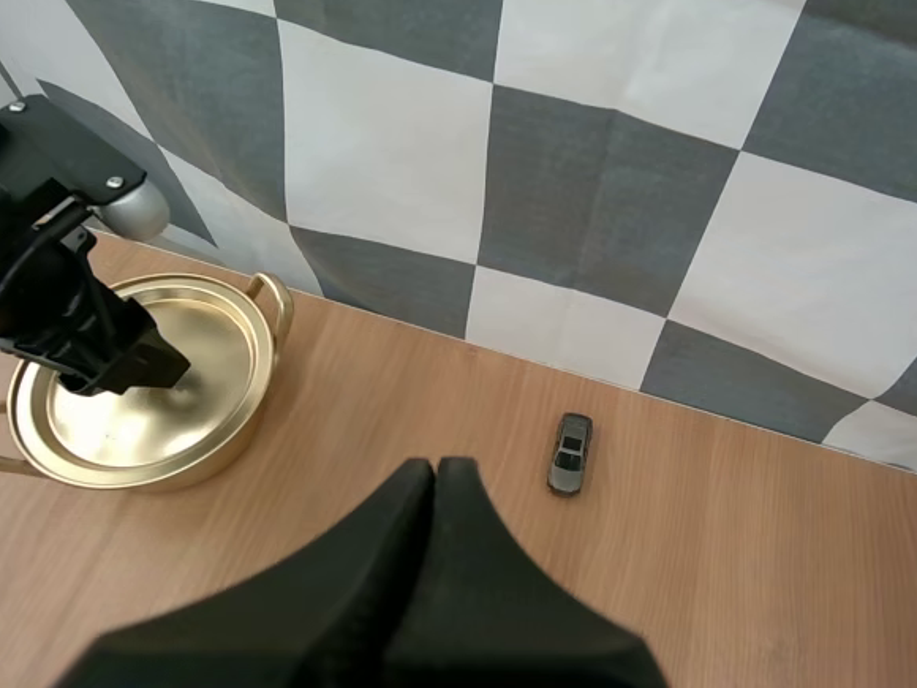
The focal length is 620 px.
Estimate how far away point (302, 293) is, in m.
0.555
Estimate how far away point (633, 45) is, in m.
0.338
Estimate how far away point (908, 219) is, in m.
0.343
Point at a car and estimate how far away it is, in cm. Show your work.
Location: (565, 475)
Edge pixels: (562, 494), (578, 415)
Apparent span = sqrt((578 - 562)^2 + (494 - 415)^2) = 81 px
True span: about 6.2 cm
Depth = focal length * true span / apparent span = 620 * 6.2 / 81 = 47.5 cm
